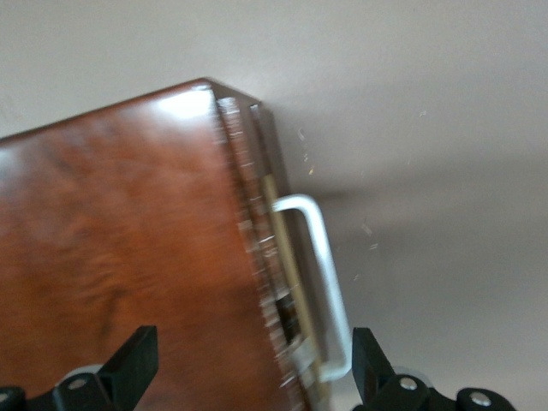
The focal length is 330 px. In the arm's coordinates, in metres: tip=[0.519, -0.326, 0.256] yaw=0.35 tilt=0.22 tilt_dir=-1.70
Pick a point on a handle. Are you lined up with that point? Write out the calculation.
Handle: at (331, 370)
Going straight down, the gripper lands at: (269, 278)
Gap right in the picture ≈ 0.046 m
Gap up in the picture ≈ -0.114 m
Picture right, in the arm's axes = (cos(yaw), sin(yaw)) = (cos(0.35), sin(0.35)) = (0.939, 0.343)
Picture up, in the arm's axes = (-sin(yaw), cos(yaw)) = (-0.343, 0.939)
Move = gap right × picture right + gap up × picture up = 0.046 × (0.939, 0.343) + (-0.114) × (-0.343, 0.939) = (0.082, -0.091) m
Goal = tip + move = (0.519, -0.326) + (0.082, -0.091) = (0.601, -0.417) m
Distance to move = √(0.082² + (-0.091)²) = 0.122 m
Lined up (within 0.02 m)? 0.122 ≥ 0.02, so no
